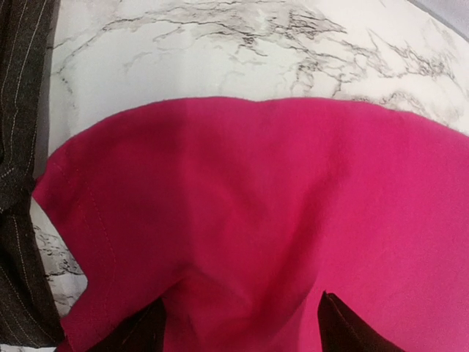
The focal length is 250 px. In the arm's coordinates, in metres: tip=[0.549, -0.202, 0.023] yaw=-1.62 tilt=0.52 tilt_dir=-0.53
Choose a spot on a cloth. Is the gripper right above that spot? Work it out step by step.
Cloth: at (231, 209)
Going straight down, the gripper lands at: (238, 304)
Offset right in the image ≈ -0.002 m
Offset up in the image ≈ 0.042 m
Image right, in the arm's axes = (cos(yaw), sin(yaw)) = (cos(-1.62), sin(-1.62)) = (-0.049, -0.999)
Image up, in the arm's axes = (-sin(yaw), cos(yaw)) = (0.999, -0.049)
Move = offset right · image right + offset up · image up = -0.002 · (-0.049, -0.999) + 0.042 · (0.999, -0.049) = (0.042, 0.000) m
Target = tip + move = (0.549, -0.202) + (0.042, 0.000) = (0.591, -0.202) m
Length of the move = √(0.042² + 0.000²) = 0.042 m
Lined up (within 0.02 m)? 0.042 ≥ 0.02, so no
